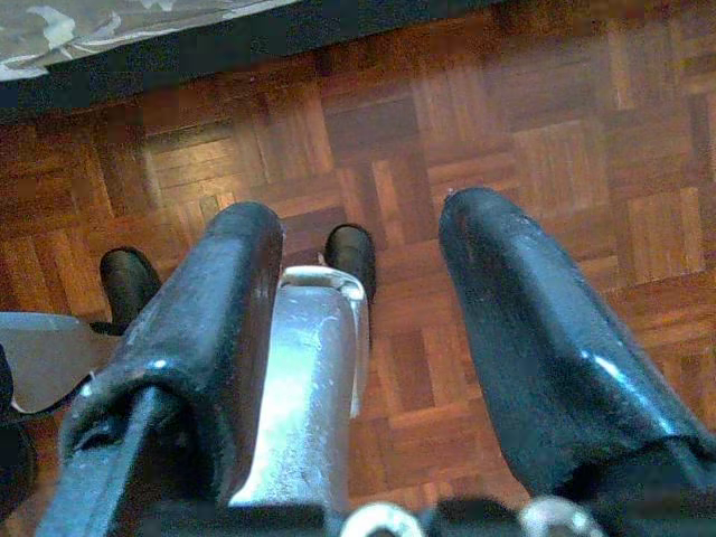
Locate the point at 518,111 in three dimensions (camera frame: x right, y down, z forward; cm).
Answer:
(23.5, -22.0, 65.0)

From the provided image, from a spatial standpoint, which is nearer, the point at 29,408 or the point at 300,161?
the point at 29,408

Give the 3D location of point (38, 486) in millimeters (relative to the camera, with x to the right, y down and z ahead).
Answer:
(-514, 362, 719)

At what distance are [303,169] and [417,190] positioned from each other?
6.76 inches

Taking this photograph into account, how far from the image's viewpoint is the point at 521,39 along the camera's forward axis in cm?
63.3

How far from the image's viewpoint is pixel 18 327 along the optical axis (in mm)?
356

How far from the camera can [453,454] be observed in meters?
0.730

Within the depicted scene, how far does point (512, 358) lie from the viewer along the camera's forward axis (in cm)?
6.7

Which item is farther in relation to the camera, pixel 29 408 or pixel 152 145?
pixel 152 145

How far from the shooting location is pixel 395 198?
26.32 inches

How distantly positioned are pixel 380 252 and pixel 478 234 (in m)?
0.602

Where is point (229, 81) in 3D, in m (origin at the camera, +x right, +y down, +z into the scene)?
(-0.182, -0.259, 0.637)

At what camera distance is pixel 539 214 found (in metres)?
0.672

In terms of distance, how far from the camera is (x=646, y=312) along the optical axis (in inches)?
27.48

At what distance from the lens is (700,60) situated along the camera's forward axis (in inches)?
25.47

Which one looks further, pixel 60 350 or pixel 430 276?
pixel 430 276

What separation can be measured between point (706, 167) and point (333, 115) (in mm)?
566

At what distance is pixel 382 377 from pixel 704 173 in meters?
0.581

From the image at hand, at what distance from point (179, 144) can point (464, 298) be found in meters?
0.653

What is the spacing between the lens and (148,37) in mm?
430

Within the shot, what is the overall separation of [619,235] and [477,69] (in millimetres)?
330
